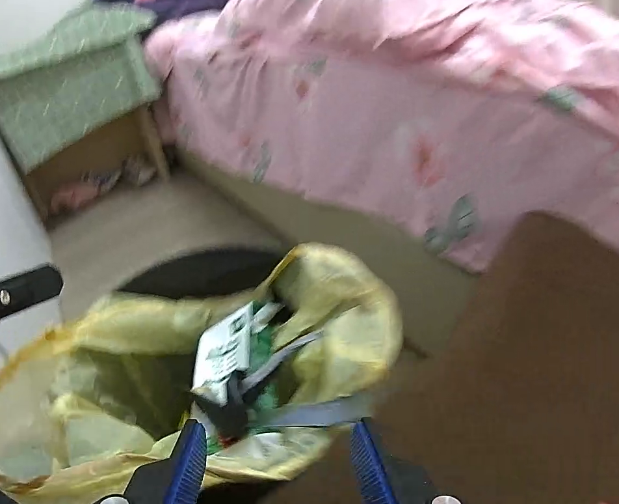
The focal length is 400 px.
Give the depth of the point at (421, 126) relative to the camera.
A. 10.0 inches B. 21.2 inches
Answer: B
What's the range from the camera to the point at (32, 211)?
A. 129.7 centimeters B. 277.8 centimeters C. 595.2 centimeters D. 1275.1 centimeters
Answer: A
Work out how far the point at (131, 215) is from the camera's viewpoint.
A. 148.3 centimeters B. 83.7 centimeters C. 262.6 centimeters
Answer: A
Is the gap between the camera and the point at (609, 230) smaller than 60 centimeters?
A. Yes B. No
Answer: A
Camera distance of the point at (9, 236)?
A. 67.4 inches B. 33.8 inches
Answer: B
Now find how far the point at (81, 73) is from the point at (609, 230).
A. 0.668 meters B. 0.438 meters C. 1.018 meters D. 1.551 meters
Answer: D
